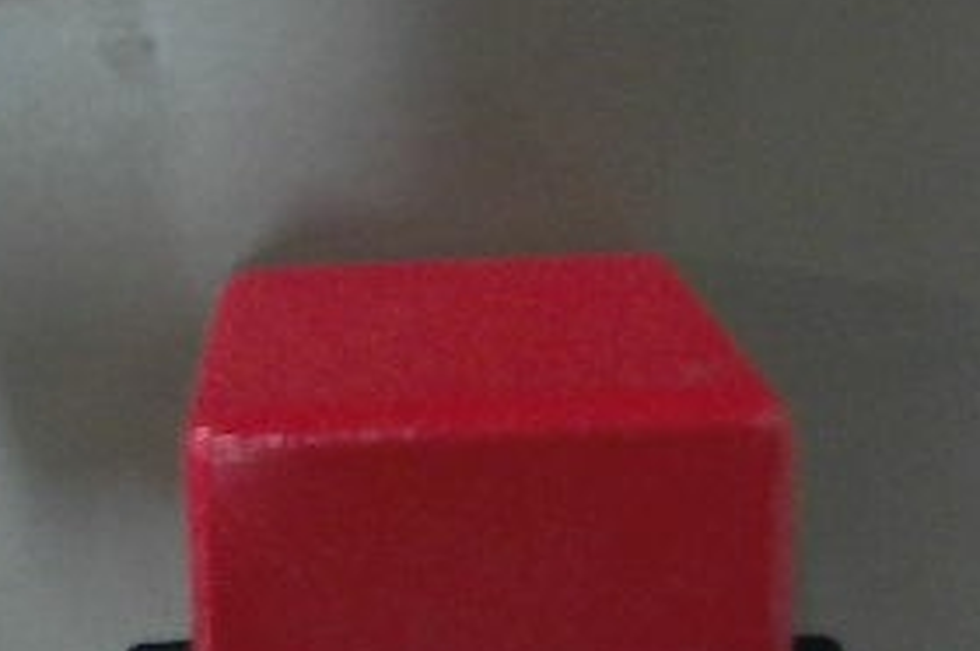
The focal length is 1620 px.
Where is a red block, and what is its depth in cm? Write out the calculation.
Location: (495, 505)
Edge pixels: (199, 617), (790, 595)
Apparent size = sqrt((790 - 199)^2 + (617 - 595)^2) = 591 px
True size: about 5.1 cm
Distance from the camera = focal length * true size / apparent size = 1620 * 5.1 / 591 = 14.0 cm
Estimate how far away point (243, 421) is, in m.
0.139
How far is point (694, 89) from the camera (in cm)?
18.4
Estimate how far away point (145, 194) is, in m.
0.188
